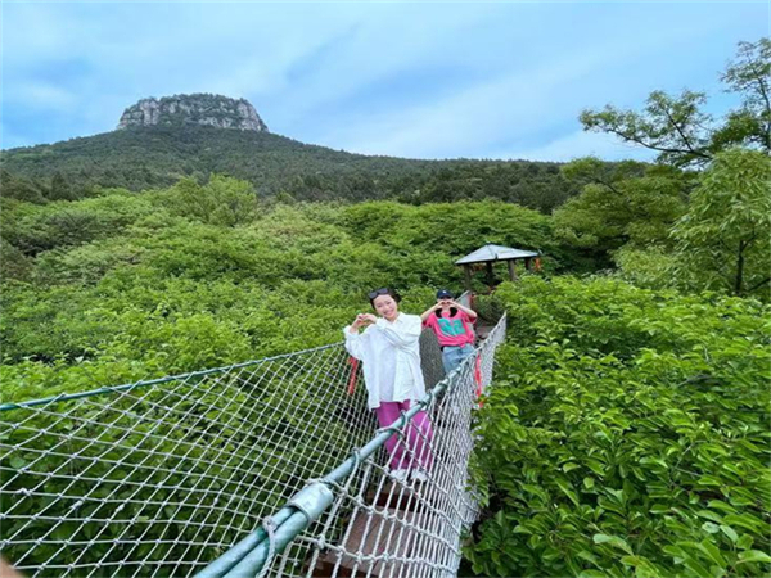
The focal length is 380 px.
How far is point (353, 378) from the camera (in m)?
2.380
